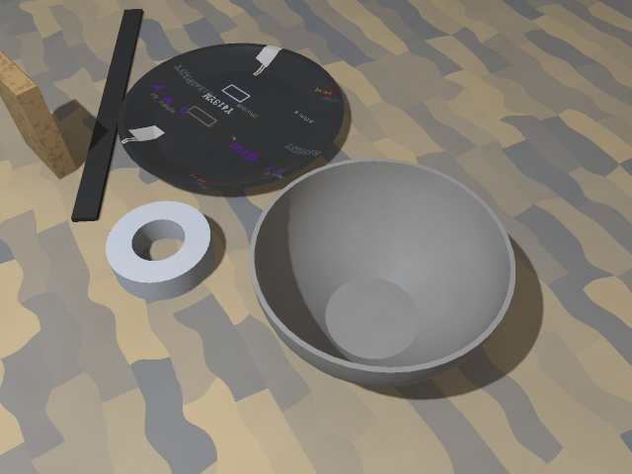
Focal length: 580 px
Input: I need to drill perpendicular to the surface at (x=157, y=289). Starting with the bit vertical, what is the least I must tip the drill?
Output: 90°
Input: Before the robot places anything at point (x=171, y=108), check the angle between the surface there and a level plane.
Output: 0°
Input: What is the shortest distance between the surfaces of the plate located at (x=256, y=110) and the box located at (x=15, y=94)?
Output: 3.5 centimetres
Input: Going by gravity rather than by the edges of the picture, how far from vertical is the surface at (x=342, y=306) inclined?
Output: 90°
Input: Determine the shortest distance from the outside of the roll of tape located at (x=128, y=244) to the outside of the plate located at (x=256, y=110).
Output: 1.8 centimetres
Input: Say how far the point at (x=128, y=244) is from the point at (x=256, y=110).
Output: 15.9 centimetres
